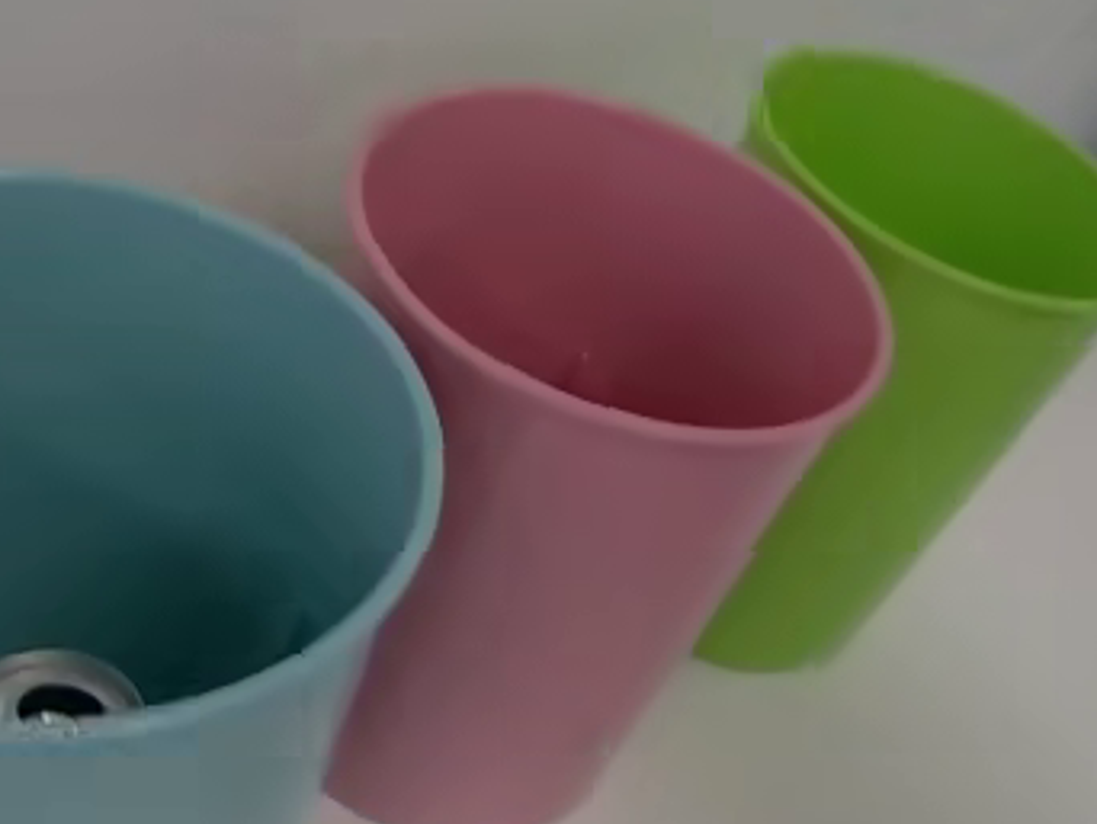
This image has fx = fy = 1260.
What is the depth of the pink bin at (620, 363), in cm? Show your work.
Real size ≈ 23.7 cm
Edges: (600, 771), (625, 111)
Size in the image = √((625 − 600)² + (771 − 111)²) = 660 px
Depth = focal length × real size / size in the image = 1260 × 23.7 / 660 = 45.2 cm
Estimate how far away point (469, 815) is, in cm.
46.7
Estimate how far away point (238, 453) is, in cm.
35.0
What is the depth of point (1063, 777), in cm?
59.7
